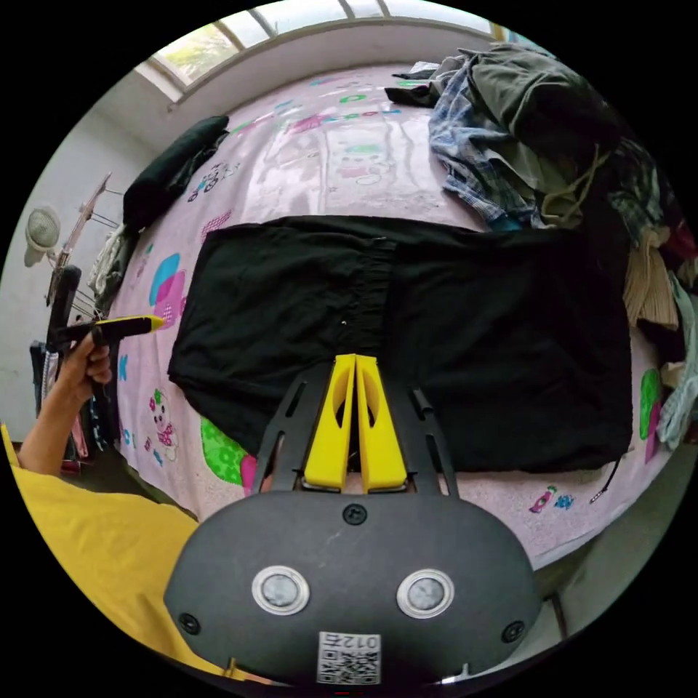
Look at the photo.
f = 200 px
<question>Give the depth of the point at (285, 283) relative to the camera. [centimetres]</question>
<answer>20.4 cm.</answer>
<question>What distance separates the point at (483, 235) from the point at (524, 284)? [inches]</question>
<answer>2.4 in.</answer>
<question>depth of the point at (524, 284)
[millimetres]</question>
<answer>144 mm.</answer>
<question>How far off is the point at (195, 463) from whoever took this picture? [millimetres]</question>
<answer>205 mm.</answer>
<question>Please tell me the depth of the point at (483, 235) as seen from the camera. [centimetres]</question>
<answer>14.9 cm.</answer>
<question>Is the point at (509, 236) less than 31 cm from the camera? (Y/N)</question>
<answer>Y.</answer>
